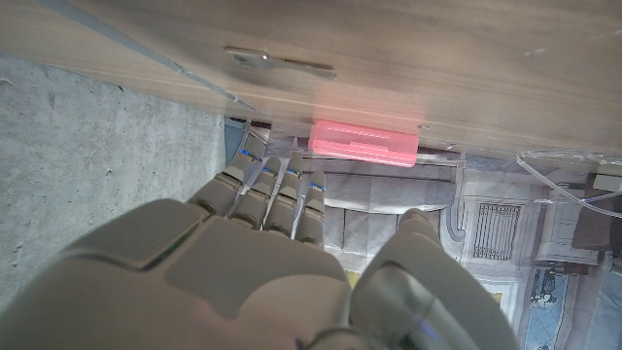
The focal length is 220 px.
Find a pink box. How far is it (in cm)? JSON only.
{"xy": [342, 140], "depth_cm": 39.6}
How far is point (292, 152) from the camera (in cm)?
78.5
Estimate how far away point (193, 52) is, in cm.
14.2
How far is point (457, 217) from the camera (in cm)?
80.4
